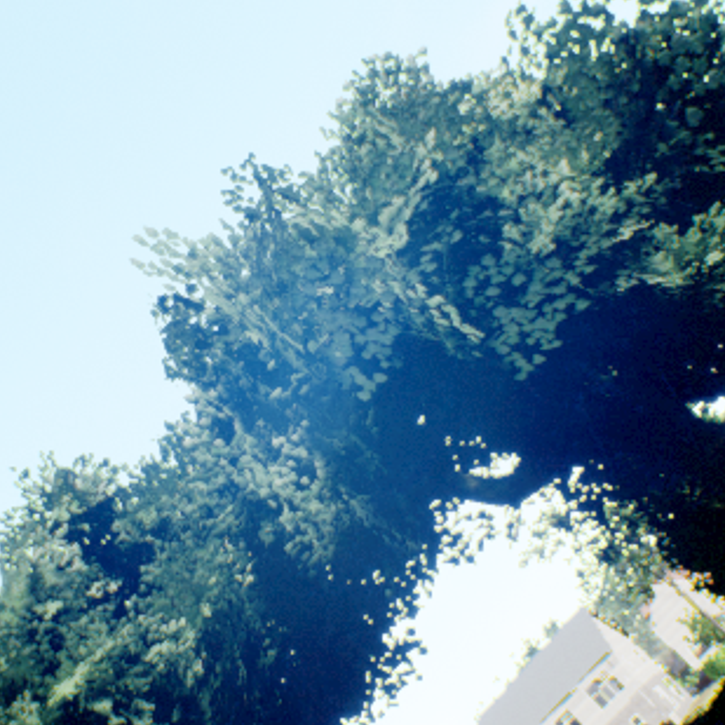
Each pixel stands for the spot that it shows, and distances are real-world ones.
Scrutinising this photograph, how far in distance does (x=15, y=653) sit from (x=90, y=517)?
9988 mm

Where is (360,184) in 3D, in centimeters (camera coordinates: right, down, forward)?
(-17, -479, 2013)

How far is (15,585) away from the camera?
104ft

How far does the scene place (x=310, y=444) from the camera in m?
22.5

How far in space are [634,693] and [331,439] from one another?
55.8m

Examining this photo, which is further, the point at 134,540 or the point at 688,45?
the point at 134,540

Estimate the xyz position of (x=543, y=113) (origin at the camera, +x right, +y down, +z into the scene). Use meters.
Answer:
(4.62, -6.59, 20.46)

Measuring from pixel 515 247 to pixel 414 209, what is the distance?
8.14ft

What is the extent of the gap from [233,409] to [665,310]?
13334mm

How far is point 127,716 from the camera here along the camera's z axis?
98.9 ft

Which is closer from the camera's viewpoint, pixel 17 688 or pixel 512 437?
pixel 512 437

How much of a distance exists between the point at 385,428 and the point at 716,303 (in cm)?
1082

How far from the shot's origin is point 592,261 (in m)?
18.4

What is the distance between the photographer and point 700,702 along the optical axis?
2587 inches

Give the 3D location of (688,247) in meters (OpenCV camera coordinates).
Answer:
(7.39, -2.69, 18.50)

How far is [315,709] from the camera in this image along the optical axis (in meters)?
37.9

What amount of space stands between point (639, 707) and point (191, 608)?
49.3 m

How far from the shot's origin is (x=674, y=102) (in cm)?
2303

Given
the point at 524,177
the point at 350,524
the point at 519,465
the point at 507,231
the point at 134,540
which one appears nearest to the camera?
the point at 507,231

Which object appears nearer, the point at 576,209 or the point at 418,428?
the point at 576,209

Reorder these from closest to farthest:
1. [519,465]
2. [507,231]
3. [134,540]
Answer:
[507,231]
[519,465]
[134,540]

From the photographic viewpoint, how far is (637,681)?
67.0 m

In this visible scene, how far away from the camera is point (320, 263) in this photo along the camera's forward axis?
48.9 ft
